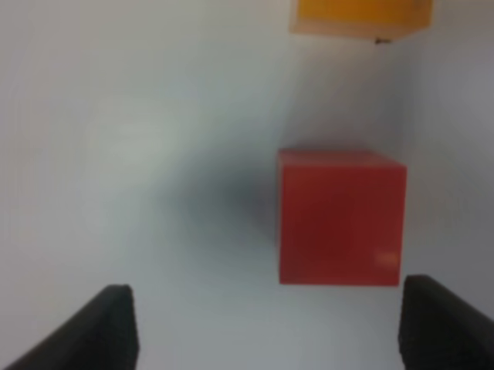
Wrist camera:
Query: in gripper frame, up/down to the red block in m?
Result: 0.011 m up
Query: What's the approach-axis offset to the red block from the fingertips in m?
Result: 0.029 m
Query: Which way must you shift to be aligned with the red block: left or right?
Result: right
